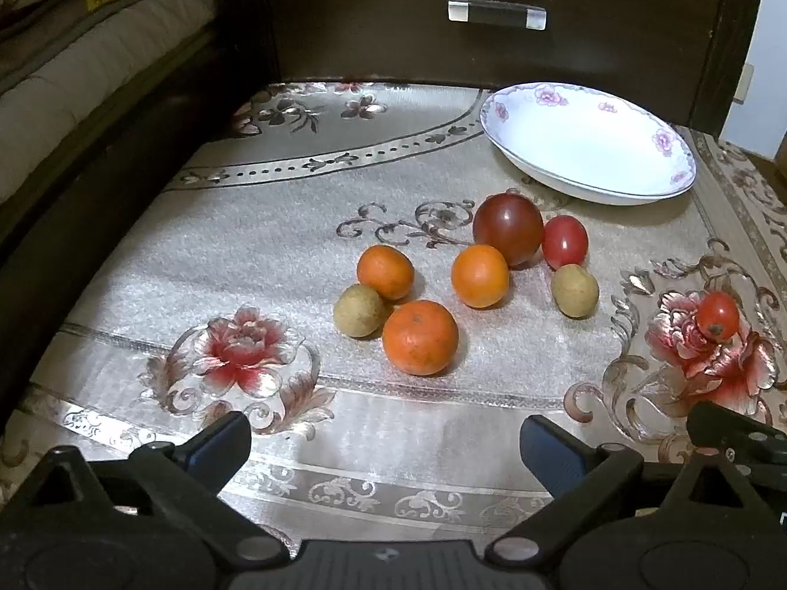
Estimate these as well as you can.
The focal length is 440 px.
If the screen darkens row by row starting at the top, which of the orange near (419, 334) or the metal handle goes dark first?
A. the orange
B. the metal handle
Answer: B. the metal handle
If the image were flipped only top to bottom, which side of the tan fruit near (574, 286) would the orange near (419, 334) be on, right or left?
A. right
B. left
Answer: B. left
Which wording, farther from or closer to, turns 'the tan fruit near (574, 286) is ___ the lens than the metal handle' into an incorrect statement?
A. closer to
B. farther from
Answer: B. farther from
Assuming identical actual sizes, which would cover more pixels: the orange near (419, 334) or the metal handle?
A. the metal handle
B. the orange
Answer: B. the orange
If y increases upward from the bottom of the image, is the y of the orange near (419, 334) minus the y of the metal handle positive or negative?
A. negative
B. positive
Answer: A. negative
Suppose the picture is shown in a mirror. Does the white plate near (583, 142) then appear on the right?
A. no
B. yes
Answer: A. no
